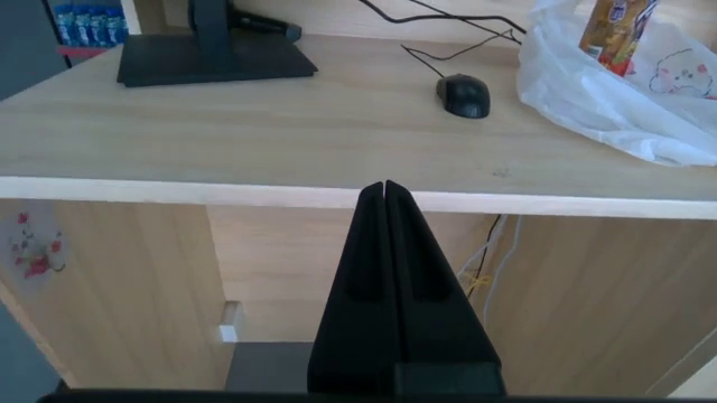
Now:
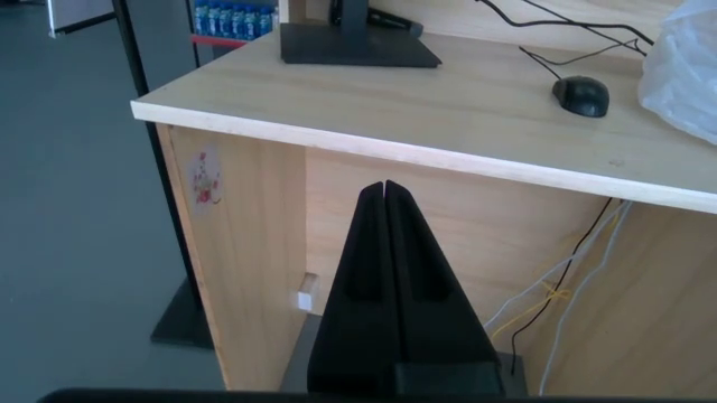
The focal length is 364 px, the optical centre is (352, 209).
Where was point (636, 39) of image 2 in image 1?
[511, 29]
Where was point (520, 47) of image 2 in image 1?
[402, 45]
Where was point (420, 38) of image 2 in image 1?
[297, 43]
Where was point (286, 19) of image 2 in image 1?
[137, 30]
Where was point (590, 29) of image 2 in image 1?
[468, 22]
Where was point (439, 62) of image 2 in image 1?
[315, 69]
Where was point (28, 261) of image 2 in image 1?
out of view
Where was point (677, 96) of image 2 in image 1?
[549, 90]
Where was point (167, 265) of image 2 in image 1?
hidden
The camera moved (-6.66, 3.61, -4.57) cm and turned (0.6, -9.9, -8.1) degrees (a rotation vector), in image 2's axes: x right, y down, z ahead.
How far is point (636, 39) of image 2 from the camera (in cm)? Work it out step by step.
Same point in image 1: (511, 29)
Lens distortion: too large to triangulate
Estimated depth ≈ 63.3 cm
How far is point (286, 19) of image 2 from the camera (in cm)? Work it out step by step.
Same point in image 1: (137, 30)
Lens distortion: small
With the camera's turn undone = (137, 30) rotated by (-0.6, 9.9, 8.1) degrees = (239, 26)
Disparity in x = 239 − 286 = -47 px
Pixels from centre = 239 − 352 = -113 px
Depth = (focal length × move right − pixels from centre × move ahead) / disparity = (364 × (-6.66) − (-113) × (-4.57)) / (-47) = (-2424.24 − 516.41) / (-47) = -2940.65 / (-47) = 62.6 cm
